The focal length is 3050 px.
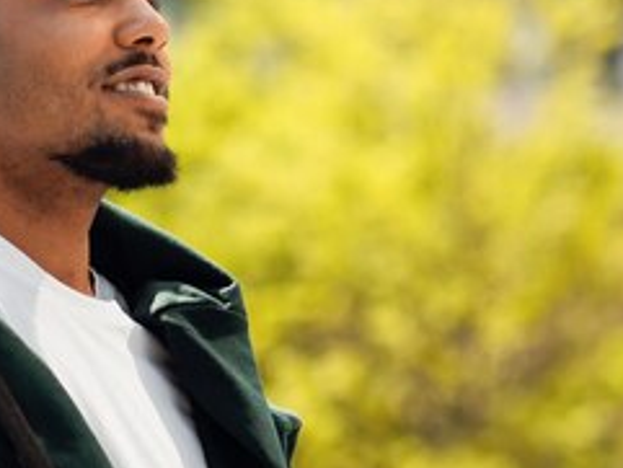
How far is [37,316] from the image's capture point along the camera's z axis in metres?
2.97

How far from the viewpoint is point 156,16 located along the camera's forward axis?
304cm

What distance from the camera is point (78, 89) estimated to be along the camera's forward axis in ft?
9.83

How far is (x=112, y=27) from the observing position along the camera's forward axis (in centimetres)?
300

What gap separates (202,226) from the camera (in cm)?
2457

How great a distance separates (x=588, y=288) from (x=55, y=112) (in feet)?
73.5

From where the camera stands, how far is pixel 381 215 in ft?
80.6

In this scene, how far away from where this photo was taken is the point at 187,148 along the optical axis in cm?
2458

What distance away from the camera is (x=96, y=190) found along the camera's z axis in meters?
3.04

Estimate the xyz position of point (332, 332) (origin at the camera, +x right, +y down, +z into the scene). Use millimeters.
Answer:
(172, 815, 25332)

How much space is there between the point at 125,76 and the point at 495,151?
74.6ft

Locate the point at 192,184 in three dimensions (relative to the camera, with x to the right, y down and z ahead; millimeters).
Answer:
(-974, -403, 25016)

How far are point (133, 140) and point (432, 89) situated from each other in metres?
22.1

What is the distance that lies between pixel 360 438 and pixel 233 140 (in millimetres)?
2651

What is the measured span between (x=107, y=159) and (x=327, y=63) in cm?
2224

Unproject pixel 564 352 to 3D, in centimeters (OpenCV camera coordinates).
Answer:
(213, 100, 2574)

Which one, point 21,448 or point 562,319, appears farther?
point 562,319

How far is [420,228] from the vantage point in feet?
81.5

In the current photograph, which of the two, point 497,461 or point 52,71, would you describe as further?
point 497,461

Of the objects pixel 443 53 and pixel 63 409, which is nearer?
pixel 63 409

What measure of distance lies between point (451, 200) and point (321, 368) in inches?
69.9
